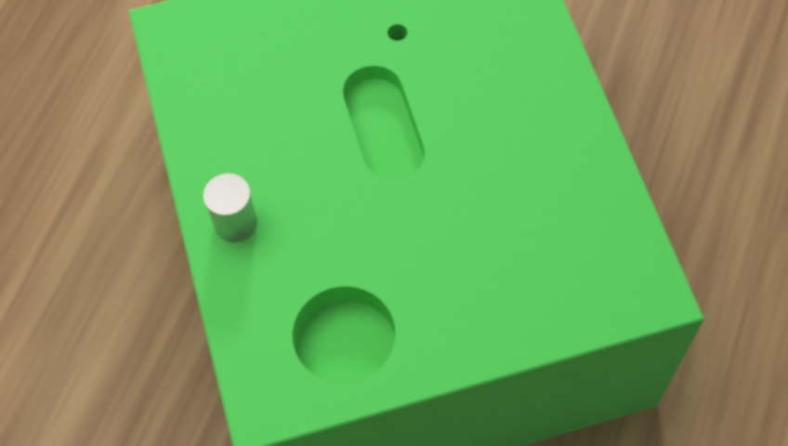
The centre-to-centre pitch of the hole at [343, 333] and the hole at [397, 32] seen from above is 9.9 centimeters.
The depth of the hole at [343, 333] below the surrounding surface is 1.1 centimeters.
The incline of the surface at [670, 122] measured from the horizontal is 0°.
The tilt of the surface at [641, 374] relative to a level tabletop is 90°.
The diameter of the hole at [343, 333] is 2.8 centimeters.
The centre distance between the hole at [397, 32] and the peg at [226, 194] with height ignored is 7.9 centimeters.
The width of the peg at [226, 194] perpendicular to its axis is 1.2 centimeters.
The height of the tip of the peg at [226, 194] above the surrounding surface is 1.7 centimeters.
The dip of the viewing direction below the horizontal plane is 63°.
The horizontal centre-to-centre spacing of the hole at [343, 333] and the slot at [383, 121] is 6.7 centimeters.
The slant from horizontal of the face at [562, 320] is 0°.
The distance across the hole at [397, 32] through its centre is 0.6 centimeters.
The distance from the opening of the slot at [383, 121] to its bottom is 0.7 centimeters.
